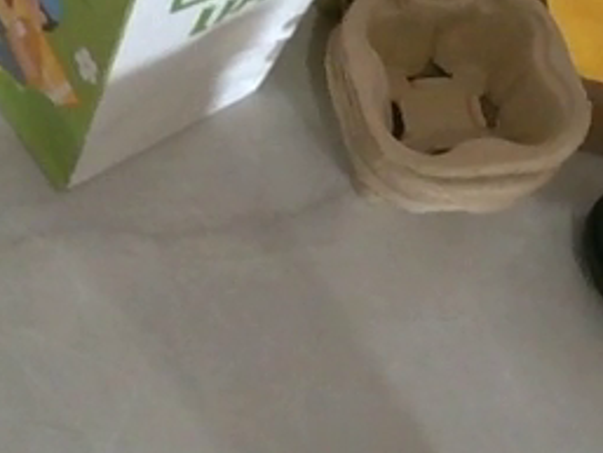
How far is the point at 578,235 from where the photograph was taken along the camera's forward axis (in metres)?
0.478

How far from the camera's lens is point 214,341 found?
388 millimetres

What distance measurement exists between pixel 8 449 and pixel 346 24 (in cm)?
21.5

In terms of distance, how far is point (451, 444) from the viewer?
40.5 centimetres

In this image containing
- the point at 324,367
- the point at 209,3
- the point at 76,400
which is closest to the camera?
the point at 209,3

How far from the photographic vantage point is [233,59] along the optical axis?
0.386m

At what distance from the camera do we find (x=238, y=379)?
15.12 inches

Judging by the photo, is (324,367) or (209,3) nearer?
(209,3)

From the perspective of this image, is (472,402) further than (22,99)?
Yes

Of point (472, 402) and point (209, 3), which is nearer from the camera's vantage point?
point (209, 3)

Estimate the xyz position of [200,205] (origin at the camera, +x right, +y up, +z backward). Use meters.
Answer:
(-0.044, 0.010, -0.411)

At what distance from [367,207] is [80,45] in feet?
0.559

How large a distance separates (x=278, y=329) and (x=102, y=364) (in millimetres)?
75

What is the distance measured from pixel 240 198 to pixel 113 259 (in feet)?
0.212

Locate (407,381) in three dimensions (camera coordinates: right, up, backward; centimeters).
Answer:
(4.7, -6.7, -40.9)

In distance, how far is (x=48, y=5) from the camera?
32.4cm

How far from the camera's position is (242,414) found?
0.379m

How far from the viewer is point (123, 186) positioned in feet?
1.317

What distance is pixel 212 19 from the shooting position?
0.331 metres

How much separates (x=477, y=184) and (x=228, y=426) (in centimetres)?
14.1

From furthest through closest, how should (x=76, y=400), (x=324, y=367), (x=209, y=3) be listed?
(x=324, y=367), (x=76, y=400), (x=209, y=3)

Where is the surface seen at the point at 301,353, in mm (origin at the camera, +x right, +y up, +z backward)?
(1, -53, -399)
